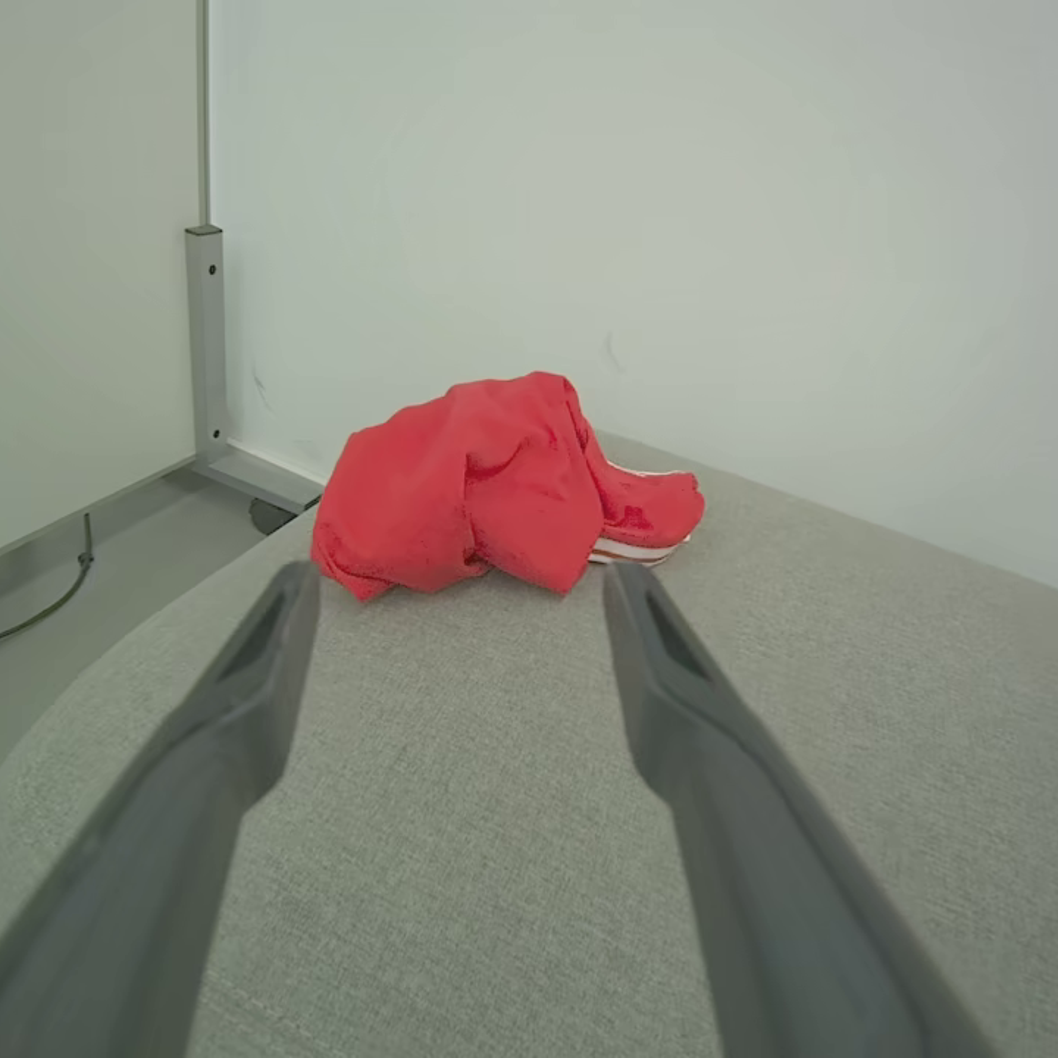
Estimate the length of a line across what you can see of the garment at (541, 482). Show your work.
Real size ≈ 20.8 cm
Endpoints: (324, 490), (693, 478)
Apparent size = √((693 − 324)² + (490 − 478)²) = 369 px
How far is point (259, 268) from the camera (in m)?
0.86
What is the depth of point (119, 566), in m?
0.88
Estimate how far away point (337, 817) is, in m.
0.27
